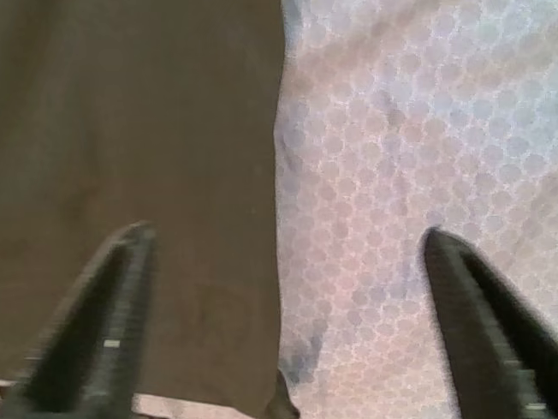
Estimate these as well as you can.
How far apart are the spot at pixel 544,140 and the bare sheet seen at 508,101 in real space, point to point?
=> 2 centimetres
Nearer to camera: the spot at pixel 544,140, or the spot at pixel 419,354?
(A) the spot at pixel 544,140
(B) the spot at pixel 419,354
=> (A)
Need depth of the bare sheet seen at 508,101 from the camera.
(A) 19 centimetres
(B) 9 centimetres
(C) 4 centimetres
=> (A)
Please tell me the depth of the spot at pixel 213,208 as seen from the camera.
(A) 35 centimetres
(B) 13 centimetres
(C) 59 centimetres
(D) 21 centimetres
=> (D)
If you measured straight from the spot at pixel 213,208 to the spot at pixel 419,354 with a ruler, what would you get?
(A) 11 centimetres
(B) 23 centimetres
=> (A)
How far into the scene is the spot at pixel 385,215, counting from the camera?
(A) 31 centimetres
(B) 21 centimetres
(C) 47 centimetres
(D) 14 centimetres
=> (B)
